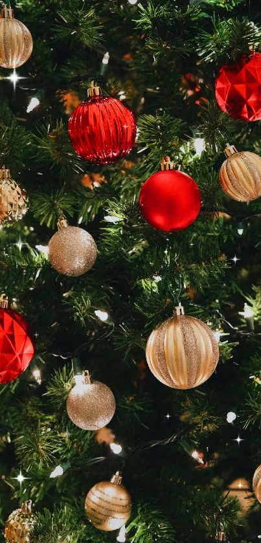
Seen from the camera, the glittery gold ornament located at (182, 351) lies at a depth of 1.019 m.
Seen from the camera, the point at (157, 12) lies at a depth of 1.072 m.
Seen from the camera, the point at (55, 253) lies at a depth of 1.111 m.
Seen from the camera, the point at (208, 351) lies at a depth of 1.028 m.
Seen from the camera, the point at (208, 338) lies at a depth of 1.034 m.
The distance separating the glittery gold ornament located at (182, 351) and the point at (208, 351) is roughly 0.031 m.
The actual distance between the point at (157, 12) and the point at (55, 253) is close to 0.302 m.
